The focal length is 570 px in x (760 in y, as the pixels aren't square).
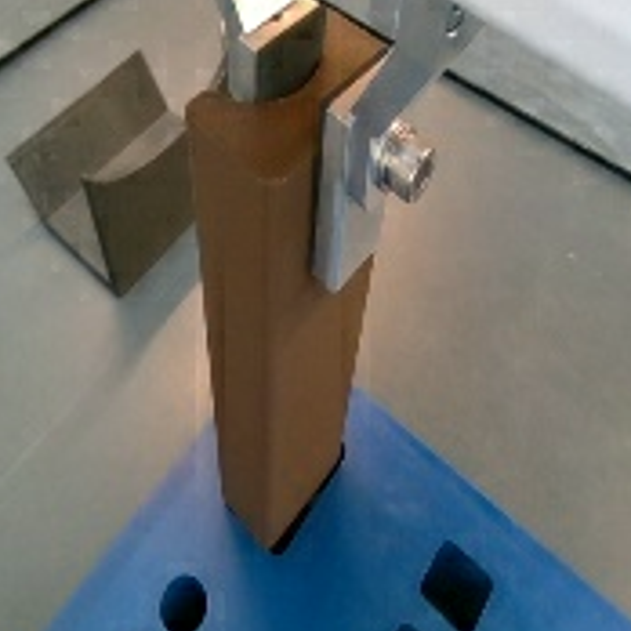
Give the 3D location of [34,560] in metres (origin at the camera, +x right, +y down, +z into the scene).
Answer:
(-0.144, 0.094, 0.277)

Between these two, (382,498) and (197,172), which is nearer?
(197,172)

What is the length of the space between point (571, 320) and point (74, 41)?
17.37 inches

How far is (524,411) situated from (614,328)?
0.081 m

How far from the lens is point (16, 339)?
34.3 centimetres

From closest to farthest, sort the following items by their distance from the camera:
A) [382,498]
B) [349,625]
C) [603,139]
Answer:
[349,625]
[382,498]
[603,139]

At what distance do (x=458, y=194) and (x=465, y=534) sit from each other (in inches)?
8.80

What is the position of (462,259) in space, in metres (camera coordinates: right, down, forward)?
(0.097, -0.028, 0.386)

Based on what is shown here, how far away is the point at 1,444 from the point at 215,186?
0.246 metres

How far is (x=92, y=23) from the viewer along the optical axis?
0.513 metres

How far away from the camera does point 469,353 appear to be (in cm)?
35.0

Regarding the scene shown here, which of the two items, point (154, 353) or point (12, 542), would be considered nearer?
point (12, 542)

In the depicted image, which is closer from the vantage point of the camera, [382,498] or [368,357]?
[382,498]

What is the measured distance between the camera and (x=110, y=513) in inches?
11.48

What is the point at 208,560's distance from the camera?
232 millimetres

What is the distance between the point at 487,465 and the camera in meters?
0.314

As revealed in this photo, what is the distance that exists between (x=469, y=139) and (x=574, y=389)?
17.3 centimetres

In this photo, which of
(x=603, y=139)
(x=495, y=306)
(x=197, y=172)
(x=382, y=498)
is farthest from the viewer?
(x=603, y=139)

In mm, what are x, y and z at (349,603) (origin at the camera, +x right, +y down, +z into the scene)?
(14, 87, 227)

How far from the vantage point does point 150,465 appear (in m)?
0.306

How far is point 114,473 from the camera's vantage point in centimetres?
30.2

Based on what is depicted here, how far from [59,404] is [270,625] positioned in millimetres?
175

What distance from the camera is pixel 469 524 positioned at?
0.245 metres
